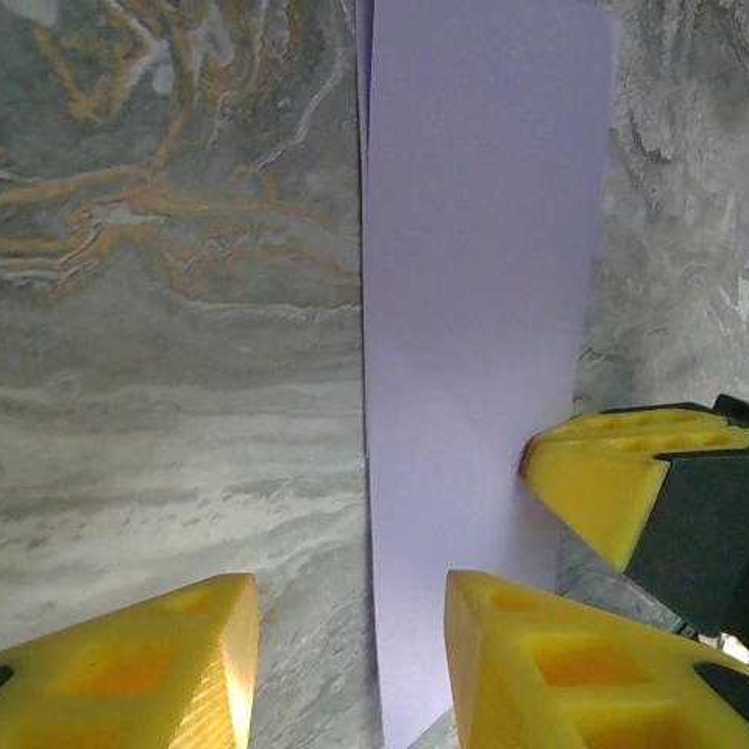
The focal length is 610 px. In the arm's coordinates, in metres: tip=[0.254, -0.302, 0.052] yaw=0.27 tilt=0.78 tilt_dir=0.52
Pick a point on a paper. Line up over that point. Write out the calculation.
Paper: pixel (490, 89)
Spot straight below the gripper: (215, 517)
Offset right in the picture ≈ 0.079 m
Offset up in the picture ≈ 0.085 m
Picture right, in the arm's axes = (cos(yaw), sin(yaw)) = (cos(0.27), sin(0.27)) = (0.964, 0.267)
Picture up, in the arm's axes = (-sin(yaw), cos(yaw)) = (-0.267, 0.964)
Move = offset right * picture right + offset up * picture up = 0.079 * (0.964, 0.267) + 0.085 * (-0.267, 0.964) = (0.053, 0.103) m
New position = tip + move = (0.254, -0.302) + (0.053, 0.103) = (0.307, -0.199) m
Length of the move = sqrt(0.053^2 + 0.103^2) = 0.116 m
Lined up already (within 0.02 m)? 0.116 >= 0.02, so no
